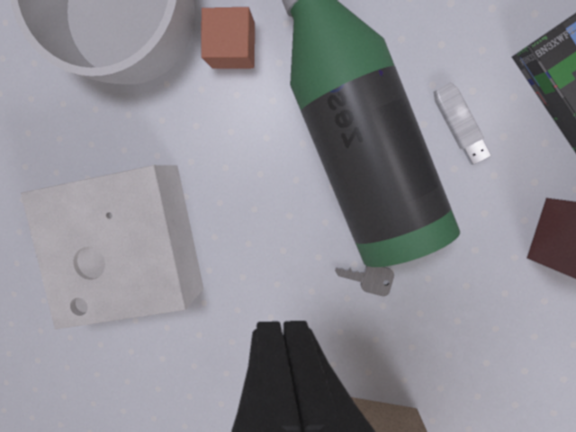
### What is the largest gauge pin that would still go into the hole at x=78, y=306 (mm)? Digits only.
12

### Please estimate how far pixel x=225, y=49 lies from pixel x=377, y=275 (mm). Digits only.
178

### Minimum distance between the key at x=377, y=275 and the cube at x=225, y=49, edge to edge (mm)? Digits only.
148

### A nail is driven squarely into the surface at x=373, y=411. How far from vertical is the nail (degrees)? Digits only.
90

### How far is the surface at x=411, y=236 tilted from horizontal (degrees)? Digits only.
2

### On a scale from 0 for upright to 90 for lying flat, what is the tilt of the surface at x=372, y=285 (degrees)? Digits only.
90

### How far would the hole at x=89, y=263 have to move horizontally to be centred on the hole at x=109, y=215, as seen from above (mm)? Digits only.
34

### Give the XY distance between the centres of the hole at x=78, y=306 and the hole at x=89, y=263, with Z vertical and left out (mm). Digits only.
30

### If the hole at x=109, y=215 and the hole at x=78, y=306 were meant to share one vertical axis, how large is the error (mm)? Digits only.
65

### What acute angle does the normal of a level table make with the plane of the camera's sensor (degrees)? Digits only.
83

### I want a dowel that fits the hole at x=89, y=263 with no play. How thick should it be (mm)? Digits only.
22

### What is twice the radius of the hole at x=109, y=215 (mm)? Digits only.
4

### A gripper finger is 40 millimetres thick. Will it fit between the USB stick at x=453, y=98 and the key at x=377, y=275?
yes

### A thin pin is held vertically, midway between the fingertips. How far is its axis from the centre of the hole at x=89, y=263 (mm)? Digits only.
132

